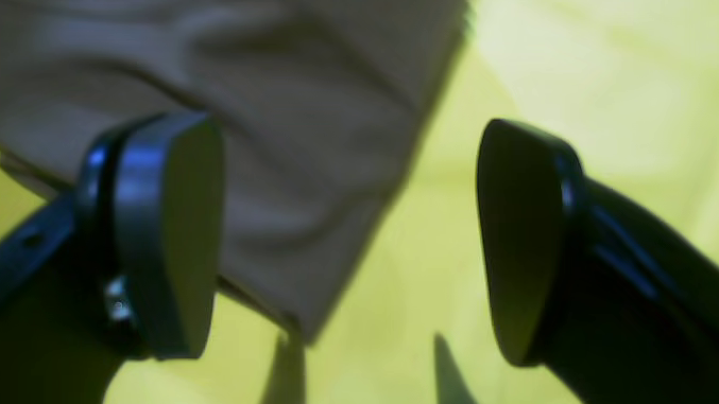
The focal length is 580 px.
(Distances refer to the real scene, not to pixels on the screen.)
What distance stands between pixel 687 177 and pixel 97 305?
0.957ft

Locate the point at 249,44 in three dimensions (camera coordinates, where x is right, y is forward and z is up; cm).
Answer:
(-5.1, 26.3, 7.3)

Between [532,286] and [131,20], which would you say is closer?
[532,286]

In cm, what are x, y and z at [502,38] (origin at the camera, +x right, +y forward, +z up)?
(7.4, 30.0, 8.5)

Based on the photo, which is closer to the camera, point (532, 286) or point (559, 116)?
point (532, 286)

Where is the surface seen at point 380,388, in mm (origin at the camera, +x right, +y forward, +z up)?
(9, 257, -81)

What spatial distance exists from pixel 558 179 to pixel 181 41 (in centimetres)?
21.9

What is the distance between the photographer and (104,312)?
3.39 inches

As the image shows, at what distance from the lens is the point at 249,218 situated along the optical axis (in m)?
0.257

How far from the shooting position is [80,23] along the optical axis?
264 millimetres

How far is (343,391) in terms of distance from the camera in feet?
0.836

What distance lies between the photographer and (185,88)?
10.22 inches

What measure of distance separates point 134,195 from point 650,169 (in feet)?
0.904

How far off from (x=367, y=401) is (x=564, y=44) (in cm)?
20.3

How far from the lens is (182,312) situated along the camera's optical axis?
3.58 inches

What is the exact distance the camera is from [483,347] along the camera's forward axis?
0.871 ft

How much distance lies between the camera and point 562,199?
0.281 ft

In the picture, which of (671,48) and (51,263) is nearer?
(51,263)

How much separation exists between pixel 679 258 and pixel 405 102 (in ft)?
0.685

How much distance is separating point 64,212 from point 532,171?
7.3cm

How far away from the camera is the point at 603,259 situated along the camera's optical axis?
0.079 meters
